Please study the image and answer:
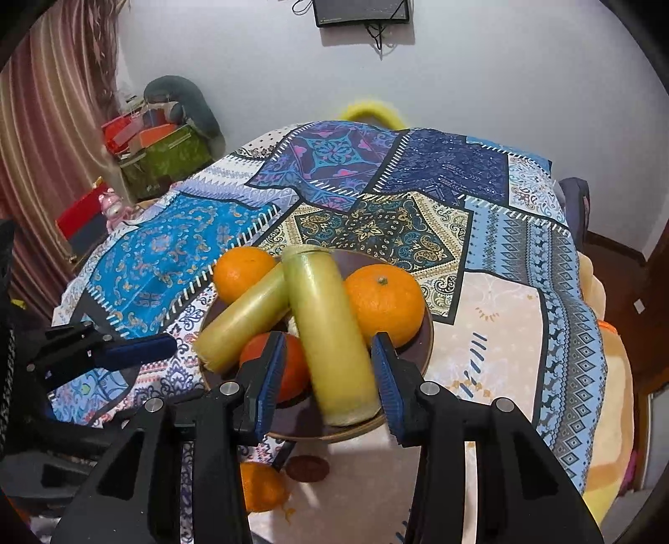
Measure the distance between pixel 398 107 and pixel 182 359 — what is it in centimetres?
121.9

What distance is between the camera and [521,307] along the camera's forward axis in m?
0.194

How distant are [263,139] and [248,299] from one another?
0.411 metres

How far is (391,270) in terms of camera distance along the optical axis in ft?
0.602

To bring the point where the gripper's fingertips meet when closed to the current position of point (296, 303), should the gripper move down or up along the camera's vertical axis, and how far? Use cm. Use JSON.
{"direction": "up", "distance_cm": 2.1}

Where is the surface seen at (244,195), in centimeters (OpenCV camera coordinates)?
(-13.0, -12.9, 37.9)

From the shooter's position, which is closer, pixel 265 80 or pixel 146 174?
pixel 265 80

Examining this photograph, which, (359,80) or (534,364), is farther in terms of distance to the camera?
(359,80)

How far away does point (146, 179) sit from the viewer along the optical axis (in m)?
1.134

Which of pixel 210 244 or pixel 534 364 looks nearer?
pixel 534 364

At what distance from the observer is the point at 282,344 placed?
0.354 ft

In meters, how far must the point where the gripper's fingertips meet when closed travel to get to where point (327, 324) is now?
0.020

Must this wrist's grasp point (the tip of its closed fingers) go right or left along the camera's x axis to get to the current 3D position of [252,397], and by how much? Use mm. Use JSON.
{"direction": "left", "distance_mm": 25}

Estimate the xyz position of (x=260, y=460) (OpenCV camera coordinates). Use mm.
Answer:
(-47, 130, 146)

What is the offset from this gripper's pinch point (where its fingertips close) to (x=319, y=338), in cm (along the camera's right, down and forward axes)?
(-0.5, -0.2, 1.5)

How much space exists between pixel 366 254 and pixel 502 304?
0.148 metres

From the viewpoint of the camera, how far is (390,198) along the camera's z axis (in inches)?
13.15

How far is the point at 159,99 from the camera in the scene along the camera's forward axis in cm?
100.3

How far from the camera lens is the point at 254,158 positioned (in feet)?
1.430

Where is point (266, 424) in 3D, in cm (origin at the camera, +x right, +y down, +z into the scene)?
(-1.9, 4.7, 7.2)

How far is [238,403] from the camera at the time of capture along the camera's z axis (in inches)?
2.85

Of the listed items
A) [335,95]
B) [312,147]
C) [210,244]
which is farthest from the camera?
[335,95]

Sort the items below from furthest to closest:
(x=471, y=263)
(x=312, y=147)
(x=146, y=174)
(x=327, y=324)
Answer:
(x=146, y=174) > (x=312, y=147) > (x=471, y=263) > (x=327, y=324)

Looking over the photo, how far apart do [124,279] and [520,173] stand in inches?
24.14

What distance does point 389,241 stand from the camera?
28.9 centimetres

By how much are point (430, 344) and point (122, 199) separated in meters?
1.022

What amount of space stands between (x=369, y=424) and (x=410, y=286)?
9.6 cm
